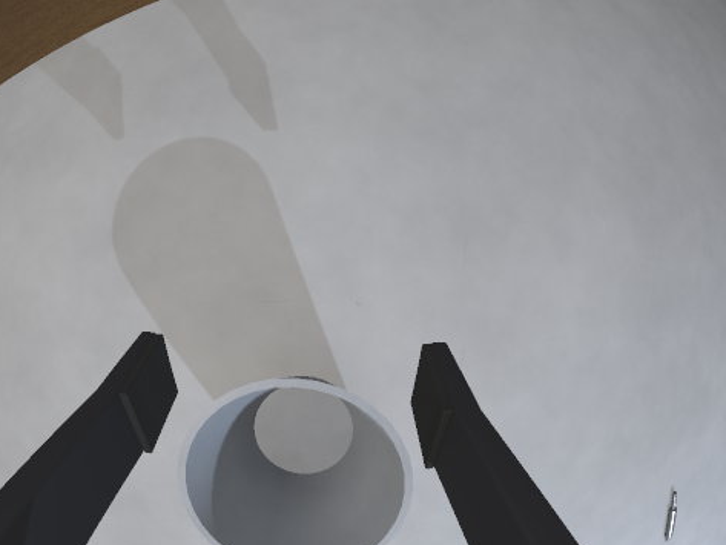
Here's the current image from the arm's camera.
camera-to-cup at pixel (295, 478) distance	17.4 cm.
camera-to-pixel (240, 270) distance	19.1 cm.
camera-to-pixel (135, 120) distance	19.2 cm.
